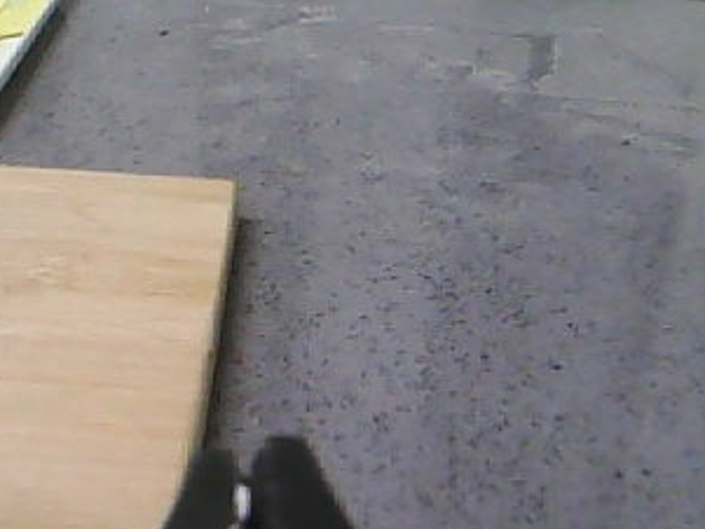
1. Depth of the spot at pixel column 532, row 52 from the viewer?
Approx. 61.9 centimetres.
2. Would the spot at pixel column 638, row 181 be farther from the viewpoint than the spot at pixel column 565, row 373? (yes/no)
Yes.
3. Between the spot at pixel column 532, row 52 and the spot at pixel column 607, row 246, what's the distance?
Approx. 22.4 centimetres.
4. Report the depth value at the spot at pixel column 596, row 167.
Approx. 48.6 centimetres.
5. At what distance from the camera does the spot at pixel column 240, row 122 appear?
Approx. 50.1 centimetres.
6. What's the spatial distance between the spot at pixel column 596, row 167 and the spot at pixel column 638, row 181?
Approx. 1.8 centimetres.
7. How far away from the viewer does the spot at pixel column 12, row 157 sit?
Approx. 44.9 centimetres.
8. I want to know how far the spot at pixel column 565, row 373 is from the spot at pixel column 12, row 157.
Approx. 23.4 centimetres.
